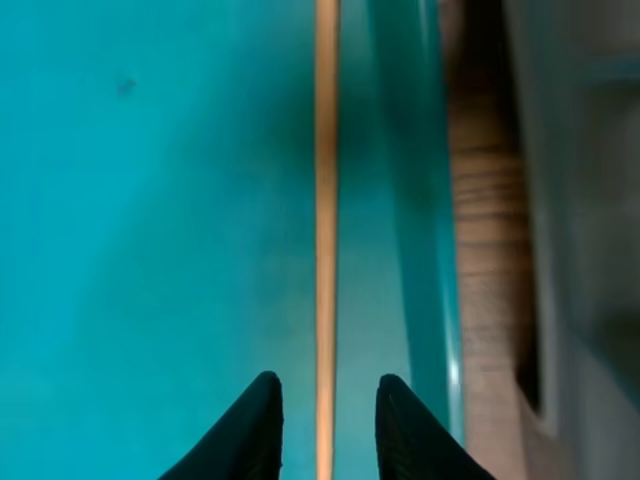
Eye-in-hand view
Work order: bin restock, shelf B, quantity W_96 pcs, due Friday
Q: Find the real distance, not the image one, between pixel (150, 182) and the chopstick at (327, 200).
A: I'd say 6.0 cm.
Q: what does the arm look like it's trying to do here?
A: pick up a thin wooden stick
Q: For this photo, is the chopstick at (327, 200) or pixel (0, 411) closer to the camera?
A: The chopstick at (327, 200), I think.
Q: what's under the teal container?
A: a wood-grain surface
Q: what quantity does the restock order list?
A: W_96 pcs
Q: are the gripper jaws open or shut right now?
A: The jaws are open.
